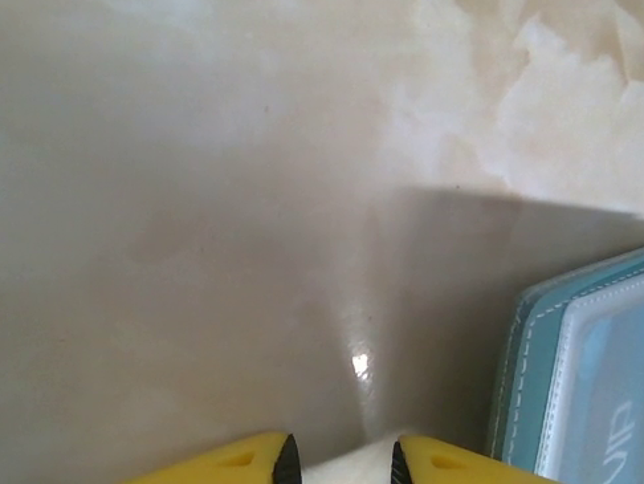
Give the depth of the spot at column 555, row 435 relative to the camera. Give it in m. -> Somewhere near 0.086 m.
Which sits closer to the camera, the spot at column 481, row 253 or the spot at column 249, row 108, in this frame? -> The spot at column 249, row 108 is the nearer one.
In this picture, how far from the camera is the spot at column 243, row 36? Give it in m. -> I'd estimate 0.074 m.
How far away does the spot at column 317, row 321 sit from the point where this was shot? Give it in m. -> Depth: 0.088 m.
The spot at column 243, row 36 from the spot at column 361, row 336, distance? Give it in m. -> Straight line: 0.052 m.
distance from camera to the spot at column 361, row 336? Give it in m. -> It's 0.092 m away.
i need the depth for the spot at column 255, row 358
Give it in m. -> It's 0.085 m away.
